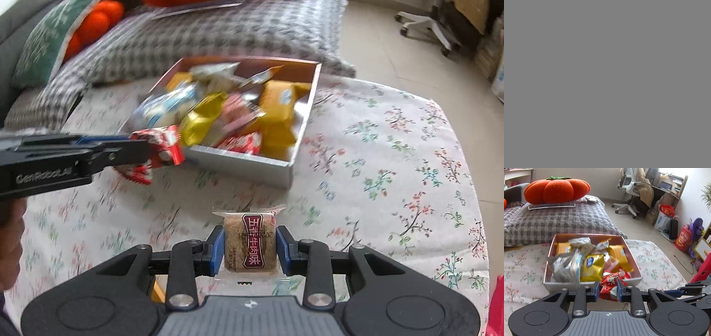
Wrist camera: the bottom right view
3D distance between the office chair at column 631, row 190 and the orange pumpkin cushion at column 556, row 190 - 1381 millimeters
the office chair at column 631, row 190 or the grey checked quilt at column 553, row 223 in front - The grey checked quilt
depth of the white cardboard box at column 563, row 284 - 206 millimeters
the spot at column 643, row 233 vs the red snack packet at column 609, row 286 depth delta - 1255 millimeters
the spot at column 603, row 197 range from camera - 2098 millimeters
distance from the white cardboard box at column 563, row 284 to the red snack packet at column 609, row 286 - 123 millimeters
distant one of the orange pumpkin cushion at column 556, row 190, the spot at column 607, row 302 - The orange pumpkin cushion at column 556, row 190
